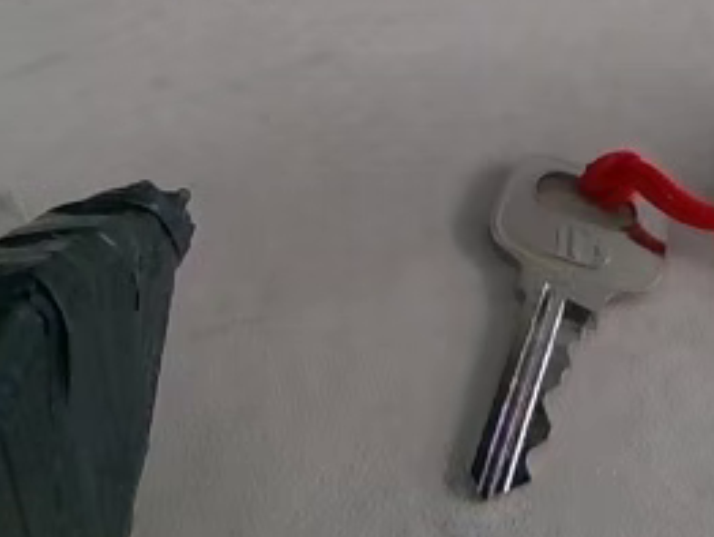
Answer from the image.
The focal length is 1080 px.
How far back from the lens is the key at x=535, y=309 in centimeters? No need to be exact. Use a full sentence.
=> In this image, the depth of the key at x=535, y=309 is roughly 14 centimeters.
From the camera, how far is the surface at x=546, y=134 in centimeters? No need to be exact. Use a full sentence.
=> In this image, the depth of the surface at x=546, y=134 is roughly 16 centimeters.
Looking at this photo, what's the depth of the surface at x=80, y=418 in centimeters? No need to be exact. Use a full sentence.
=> Seen from the camera, the surface at x=80, y=418 lies at a depth of 8 centimeters.
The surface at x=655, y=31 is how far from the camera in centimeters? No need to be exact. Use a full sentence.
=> The surface at x=655, y=31 lies at roughly 17 centimeters from the camera.
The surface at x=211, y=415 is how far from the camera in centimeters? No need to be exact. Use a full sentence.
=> The surface at x=211, y=415 sits 13 centimeters from the camera.
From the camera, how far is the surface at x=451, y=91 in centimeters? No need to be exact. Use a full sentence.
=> Measured from the camera, the surface at x=451, y=91 is 16 centimeters away.
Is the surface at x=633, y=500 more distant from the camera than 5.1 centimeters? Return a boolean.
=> true
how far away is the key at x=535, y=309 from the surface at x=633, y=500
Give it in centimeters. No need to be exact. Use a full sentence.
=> Going straight from the surface at x=633, y=500 to the key at x=535, y=309 covers 3 centimeters.
